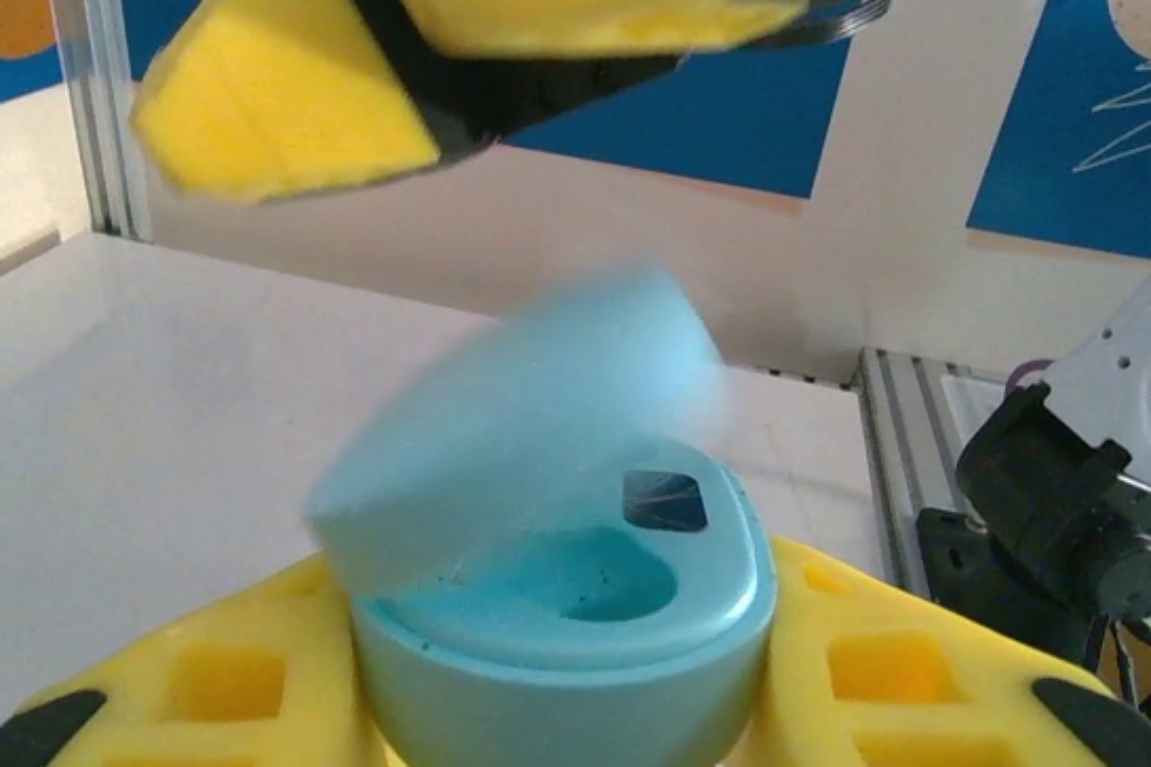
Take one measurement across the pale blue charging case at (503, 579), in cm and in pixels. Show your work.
Physical size ≈ 3.8 cm
Endpoints: (354, 628), (747, 501)
Apparent size = sqrt((747 - 354)^2 + (628 - 501)^2) = 413 px
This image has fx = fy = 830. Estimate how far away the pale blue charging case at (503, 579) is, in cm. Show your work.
Distance = focal length * physical size / apparent size = 830 * 3.8 / 413 = 7.6 cm
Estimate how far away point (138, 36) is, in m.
0.754
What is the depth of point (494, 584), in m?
0.070
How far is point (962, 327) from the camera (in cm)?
70.5
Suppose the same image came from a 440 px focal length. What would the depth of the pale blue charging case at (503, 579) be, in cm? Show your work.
Distance = focal length * physical size / apparent size = 440 * 3.8 / 413 = 4.0 cm
